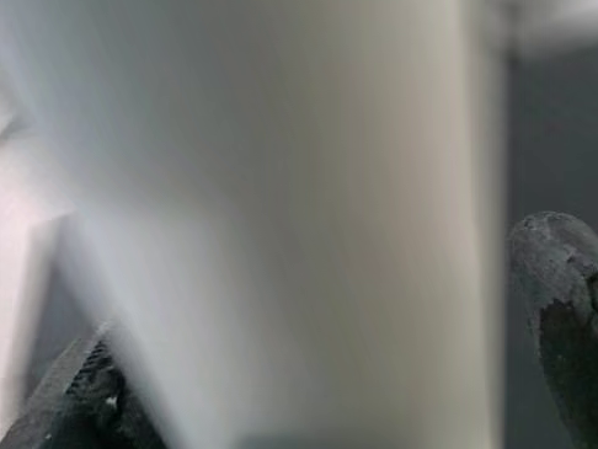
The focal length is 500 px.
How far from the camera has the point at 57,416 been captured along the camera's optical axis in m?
0.063

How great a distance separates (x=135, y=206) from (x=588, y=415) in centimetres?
6.6

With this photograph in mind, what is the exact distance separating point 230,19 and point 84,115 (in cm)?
2.1

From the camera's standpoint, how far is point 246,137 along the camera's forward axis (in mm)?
53

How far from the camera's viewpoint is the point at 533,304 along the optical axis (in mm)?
79

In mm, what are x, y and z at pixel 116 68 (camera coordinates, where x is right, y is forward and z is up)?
(-20, 54, 17)

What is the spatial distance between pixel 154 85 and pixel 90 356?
3.9 centimetres

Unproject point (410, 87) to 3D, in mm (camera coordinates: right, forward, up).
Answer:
(11, 48, 13)

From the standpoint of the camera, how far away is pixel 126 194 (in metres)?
0.061

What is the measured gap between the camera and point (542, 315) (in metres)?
0.076

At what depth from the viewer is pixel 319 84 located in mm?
49

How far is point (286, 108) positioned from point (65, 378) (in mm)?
47

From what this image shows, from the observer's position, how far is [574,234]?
7.5 cm

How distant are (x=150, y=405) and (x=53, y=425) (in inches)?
0.46

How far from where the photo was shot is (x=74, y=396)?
6.6 centimetres

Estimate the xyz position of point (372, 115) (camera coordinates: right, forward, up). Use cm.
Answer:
(0.7, 4.9, 1.1)

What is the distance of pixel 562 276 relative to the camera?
6.9 centimetres
